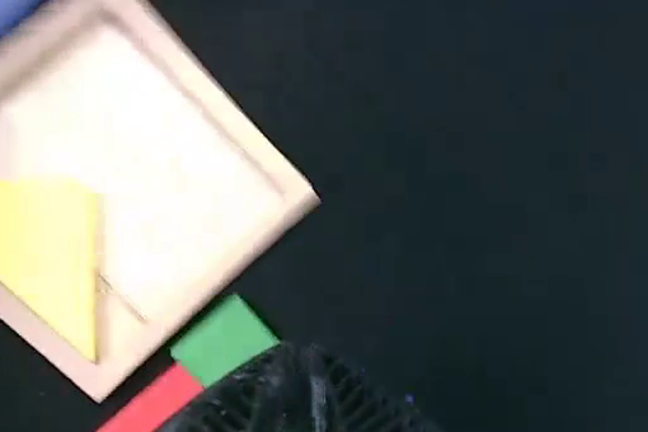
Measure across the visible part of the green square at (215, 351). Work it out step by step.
Physical span ≈ 3.6 cm
Endpoints: (190, 374), (257, 315)
Span in the image = √((257 - 190)² + (374 - 315)²) = 89 px
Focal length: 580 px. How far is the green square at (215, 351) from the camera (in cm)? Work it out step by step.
Depth = focal length · physical span / span in the image = 580 · 3.6 / 89 = 23.5 cm
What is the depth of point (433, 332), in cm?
27.0
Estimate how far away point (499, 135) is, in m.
0.281
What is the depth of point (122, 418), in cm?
23.1
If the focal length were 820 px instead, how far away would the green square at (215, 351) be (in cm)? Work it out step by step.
Depth = focal length · physical span / span in the image = 820 · 3.6 / 89 = 33.2 cm
